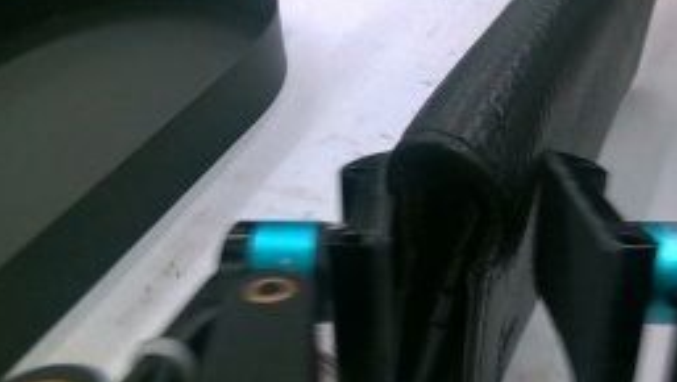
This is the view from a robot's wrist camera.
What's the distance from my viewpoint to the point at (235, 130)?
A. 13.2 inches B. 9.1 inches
B.
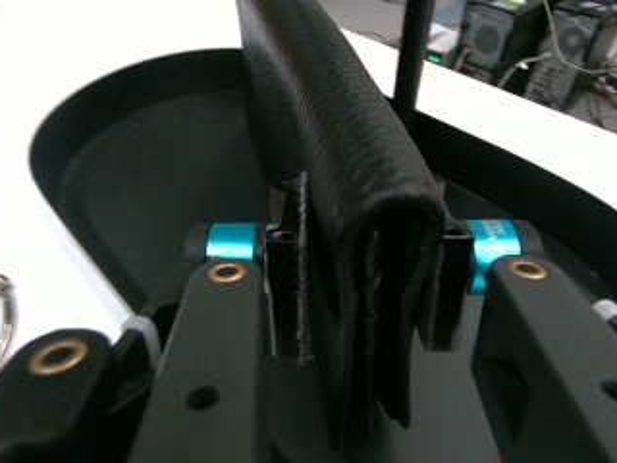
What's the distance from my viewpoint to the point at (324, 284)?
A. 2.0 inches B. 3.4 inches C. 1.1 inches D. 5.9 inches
B.
